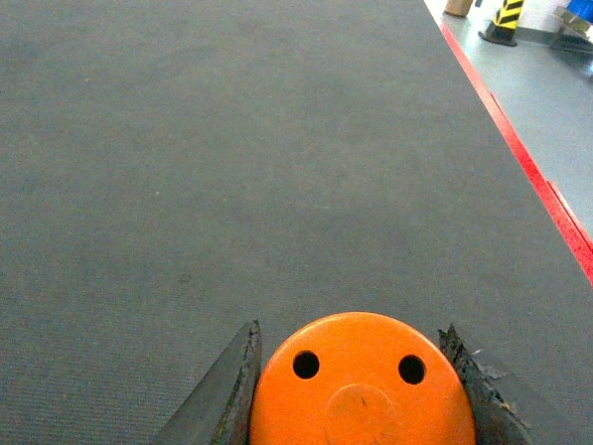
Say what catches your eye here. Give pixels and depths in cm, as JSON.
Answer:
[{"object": "orange caps", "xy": [362, 389], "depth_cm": 7.8}]

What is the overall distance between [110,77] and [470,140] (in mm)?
517

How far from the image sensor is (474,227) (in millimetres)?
426

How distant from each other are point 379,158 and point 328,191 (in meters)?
0.106

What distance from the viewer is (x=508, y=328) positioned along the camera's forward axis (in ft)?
1.092

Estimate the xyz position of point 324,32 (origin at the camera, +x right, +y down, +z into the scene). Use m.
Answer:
(0.058, -0.393, 0.833)

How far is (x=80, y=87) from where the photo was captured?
1.762 ft

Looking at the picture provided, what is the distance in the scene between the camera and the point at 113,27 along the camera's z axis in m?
0.699

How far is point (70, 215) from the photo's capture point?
14.37 inches

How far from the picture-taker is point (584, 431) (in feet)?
0.907

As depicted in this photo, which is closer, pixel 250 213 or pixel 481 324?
pixel 481 324

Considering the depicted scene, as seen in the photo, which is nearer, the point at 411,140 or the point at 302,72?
the point at 411,140

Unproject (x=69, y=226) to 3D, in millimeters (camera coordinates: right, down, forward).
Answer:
(-197, 3, 356)

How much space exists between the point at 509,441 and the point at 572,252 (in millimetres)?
430

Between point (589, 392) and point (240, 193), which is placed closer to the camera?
point (589, 392)

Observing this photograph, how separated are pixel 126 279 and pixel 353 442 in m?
0.288

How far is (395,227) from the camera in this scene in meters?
0.407

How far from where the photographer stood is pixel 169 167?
43.3 cm
